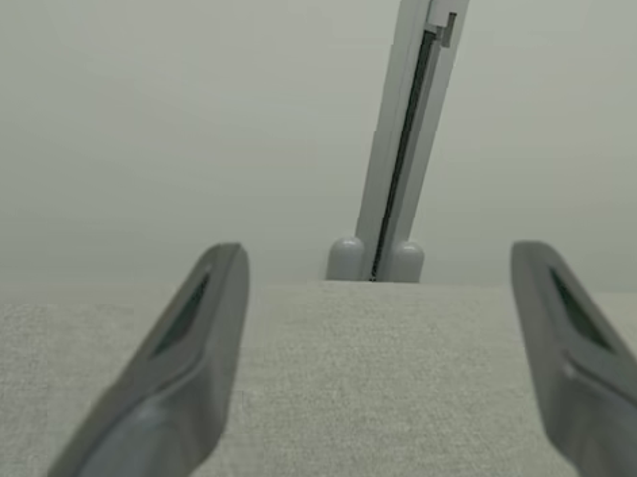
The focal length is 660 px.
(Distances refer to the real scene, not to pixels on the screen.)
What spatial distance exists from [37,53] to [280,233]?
0.28 metres

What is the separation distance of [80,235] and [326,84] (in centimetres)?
28.3

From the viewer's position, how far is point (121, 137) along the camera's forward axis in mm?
633

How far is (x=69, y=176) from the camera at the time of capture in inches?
25.28

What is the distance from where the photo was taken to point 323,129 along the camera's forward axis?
66.3cm

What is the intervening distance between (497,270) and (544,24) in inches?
11.31

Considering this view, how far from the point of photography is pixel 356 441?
275mm

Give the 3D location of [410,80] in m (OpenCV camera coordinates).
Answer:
(0.094, -0.160, 0.656)

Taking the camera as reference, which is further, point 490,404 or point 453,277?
point 453,277

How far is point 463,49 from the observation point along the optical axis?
64.7 cm

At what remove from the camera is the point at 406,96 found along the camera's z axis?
663mm

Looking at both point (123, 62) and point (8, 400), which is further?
point (123, 62)

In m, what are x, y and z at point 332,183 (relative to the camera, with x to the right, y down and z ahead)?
(0.016, -0.058, 0.690)

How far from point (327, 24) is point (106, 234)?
0.981 feet

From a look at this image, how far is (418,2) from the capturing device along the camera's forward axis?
24.49 inches

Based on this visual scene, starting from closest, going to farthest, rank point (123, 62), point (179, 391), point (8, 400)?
point (179, 391) → point (8, 400) → point (123, 62)

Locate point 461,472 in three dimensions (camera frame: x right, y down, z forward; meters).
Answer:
(0.059, 0.096, 0.265)

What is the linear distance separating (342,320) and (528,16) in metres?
0.43

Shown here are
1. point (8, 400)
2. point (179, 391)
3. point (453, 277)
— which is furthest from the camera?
point (453, 277)

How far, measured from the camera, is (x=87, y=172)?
0.64 metres

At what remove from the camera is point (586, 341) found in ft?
0.27

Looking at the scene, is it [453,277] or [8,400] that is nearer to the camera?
[8,400]

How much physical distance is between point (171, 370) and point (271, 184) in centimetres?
60.2
